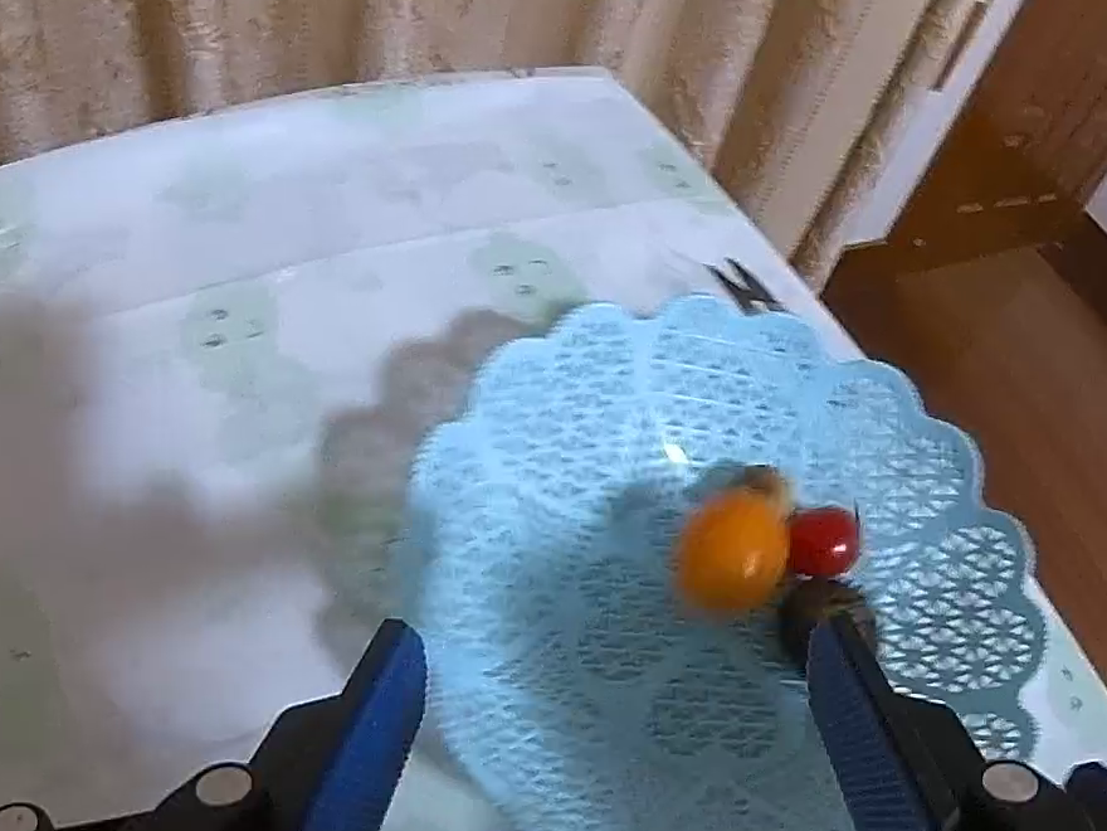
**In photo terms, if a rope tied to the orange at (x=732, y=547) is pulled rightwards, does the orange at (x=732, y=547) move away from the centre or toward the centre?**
away from the centre

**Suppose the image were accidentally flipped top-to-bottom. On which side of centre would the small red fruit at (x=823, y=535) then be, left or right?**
right

